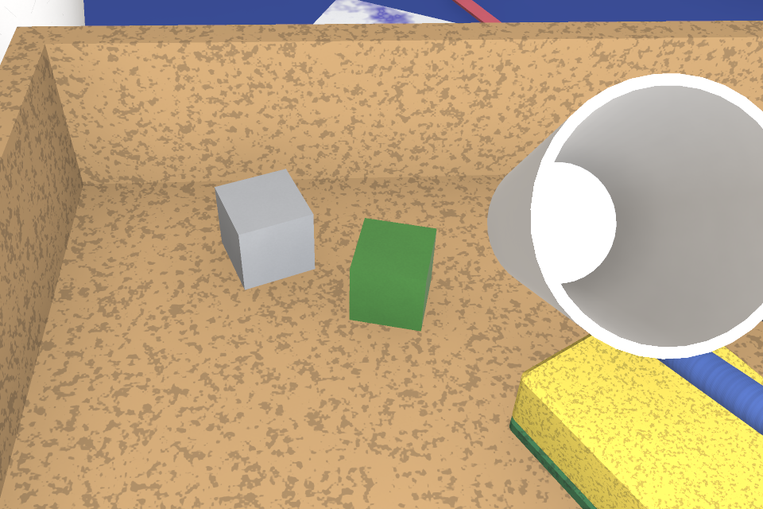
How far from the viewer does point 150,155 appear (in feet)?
1.241

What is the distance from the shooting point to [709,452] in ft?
0.852

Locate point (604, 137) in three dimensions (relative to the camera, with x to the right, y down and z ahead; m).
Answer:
(0.072, -0.037, 0.273)

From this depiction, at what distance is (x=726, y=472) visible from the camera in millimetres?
255

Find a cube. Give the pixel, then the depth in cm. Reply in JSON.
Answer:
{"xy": [265, 228], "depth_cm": 32.6}

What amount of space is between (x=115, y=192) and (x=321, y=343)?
129mm

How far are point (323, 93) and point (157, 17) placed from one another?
0.622 ft

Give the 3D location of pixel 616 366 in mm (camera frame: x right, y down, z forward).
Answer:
(78, 37, 282)

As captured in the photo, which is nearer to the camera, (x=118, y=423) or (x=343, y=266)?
(x=118, y=423)

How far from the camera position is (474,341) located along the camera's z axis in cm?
32.9

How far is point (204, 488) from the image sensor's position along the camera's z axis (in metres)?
0.280

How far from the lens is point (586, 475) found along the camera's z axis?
0.880 ft

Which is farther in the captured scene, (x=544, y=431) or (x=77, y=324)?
(x=77, y=324)

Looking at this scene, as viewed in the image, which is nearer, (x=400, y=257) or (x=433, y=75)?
(x=400, y=257)

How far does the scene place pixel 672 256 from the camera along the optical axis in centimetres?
27.2

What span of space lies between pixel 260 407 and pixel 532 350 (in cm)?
10.5

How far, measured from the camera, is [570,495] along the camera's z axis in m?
0.281

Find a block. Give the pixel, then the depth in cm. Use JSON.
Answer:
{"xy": [391, 273], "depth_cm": 31.3}

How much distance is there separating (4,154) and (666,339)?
22.0 cm
